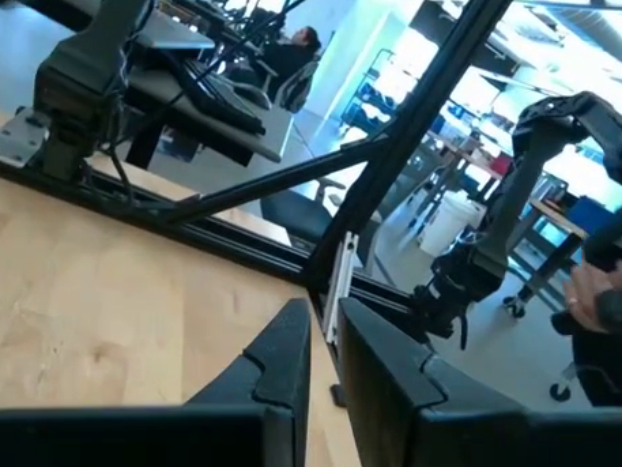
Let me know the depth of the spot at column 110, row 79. 455 mm.
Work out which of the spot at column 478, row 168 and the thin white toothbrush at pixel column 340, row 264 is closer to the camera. The thin white toothbrush at pixel column 340, row 264.
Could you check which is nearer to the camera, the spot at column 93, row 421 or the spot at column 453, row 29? The spot at column 93, row 421.
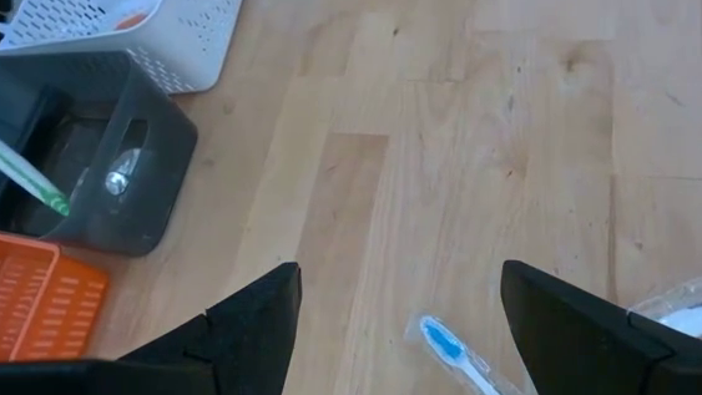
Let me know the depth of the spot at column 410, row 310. 239 mm.
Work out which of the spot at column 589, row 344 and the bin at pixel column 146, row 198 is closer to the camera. The spot at column 589, row 344.
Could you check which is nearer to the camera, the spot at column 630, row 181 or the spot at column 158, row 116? The spot at column 630, row 181.
